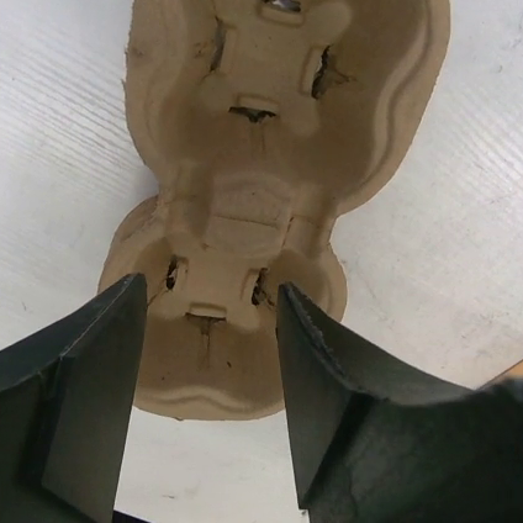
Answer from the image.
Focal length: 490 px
<question>How far must the end effector move forward until its tips are level with the brown pulp cup carrier at pixel (x=286, y=48)?</question>
<answer>About 3.3 in.</answer>
<question>Estimate the left/right move needed to align the gripper with the brown pulp cup carrier at pixel (x=286, y=48).</question>
<answer>Probably 1.0 in to the right.</answer>
